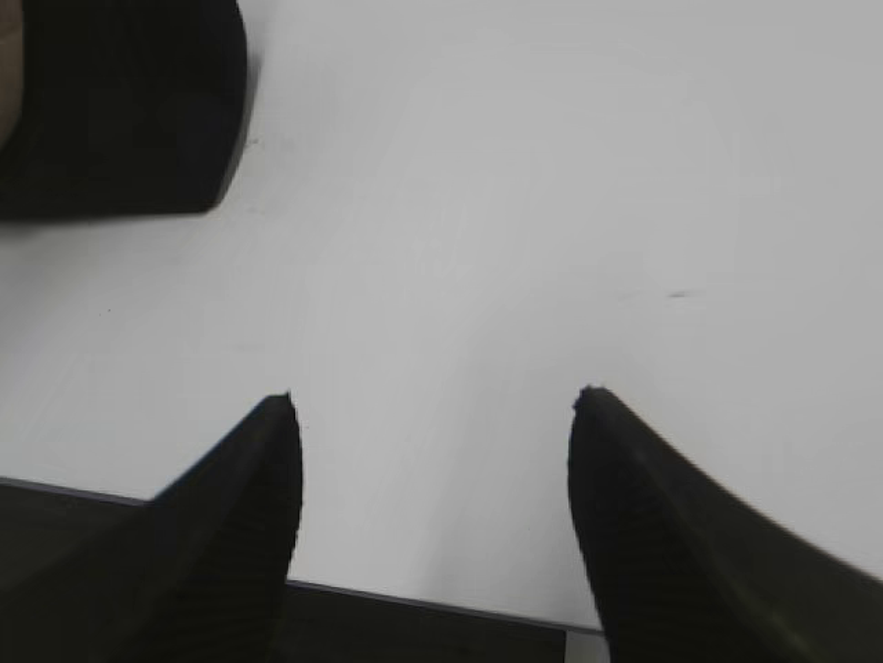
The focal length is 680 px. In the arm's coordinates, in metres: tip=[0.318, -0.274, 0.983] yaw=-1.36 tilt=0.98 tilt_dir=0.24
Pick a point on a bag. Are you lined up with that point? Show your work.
Bag: at (117, 97)
Going straight down, the gripper lands at: (451, 614)
Offset right in the image ≈ -0.170 m
Offset up in the image ≈ 0.247 m
Image right, in the arm's axes = (cos(yaw), sin(yaw)) = (cos(-1.36), sin(-1.36)) = (0.209, -0.978)
Image up, in the arm's axes = (-sin(yaw), cos(yaw)) = (0.978, 0.209)
Move = offset right * image right + offset up * image up = -0.170 * (0.209, -0.978) + 0.247 * (0.978, 0.209) = (0.206, 0.218) m
New position = tip + move = (0.318, -0.274) + (0.206, 0.218) = (0.524, -0.056) m
Distance to move = sqrt(0.206^2 + 0.218^2) = 0.300 m
Lined up (within 0.02 m)? 0.300 >= 0.02, so no
